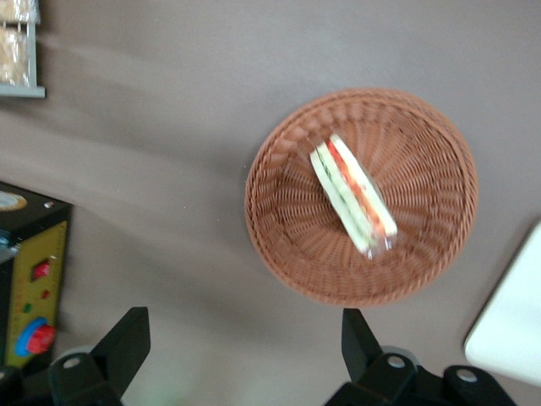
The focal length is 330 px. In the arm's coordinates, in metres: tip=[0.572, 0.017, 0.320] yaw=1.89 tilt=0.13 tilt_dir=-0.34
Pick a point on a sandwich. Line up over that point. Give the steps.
Sandwich: pixel (353, 196)
Spot straight below the gripper: (280, 185)
Offset right in the picture ~ 0.090 m
Offset up in the picture ~ 0.004 m
Picture right, in the arm's axes = (cos(yaw), sin(yaw)) = (cos(1.89), sin(1.89)) = (-0.314, 0.949)
Picture up, in the arm's axes = (-sin(yaw), cos(yaw)) = (-0.949, -0.314)
Move = offset right * picture right + offset up * picture up = 0.090 * (-0.314, 0.949) + 0.004 * (-0.949, -0.314) = (-0.032, 0.084) m
New position = tip + move = (0.572, 0.017) + (-0.032, 0.084) = (0.540, 0.101) m
Length of the move = sqrt((-0.032)**2 + 0.084**2) = 0.090 m
Lined up before moving (within 0.02 m)? 0.090 >= 0.02, so no
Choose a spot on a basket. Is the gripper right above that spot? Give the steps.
Basket: pixel (279, 254)
Spot straight below the gripper: (280, 185)
Offset right in the picture ~ 0.000 m
Offset up in the picture ~ -0.096 m
Picture right, in the arm's axes = (cos(yaw), sin(yaw)) = (cos(1.89), sin(1.89)) = (-0.314, 0.949)
Picture up, in the arm's axes = (-sin(yaw), cos(yaw)) = (-0.949, -0.314)
Move = offset right * picture right + offset up * picture up = 0.000 * (-0.314, 0.949) + (-0.096) * (-0.949, -0.314) = (0.091, 0.030) m
New position = tip + move = (0.572, 0.017) + (0.091, 0.030) = (0.663, 0.047) m
Length of the move = sqrt(0.091**2 + 0.030**2) = 0.096 m
Lined up (within 0.02 m)? 0.096 >= 0.02, so no
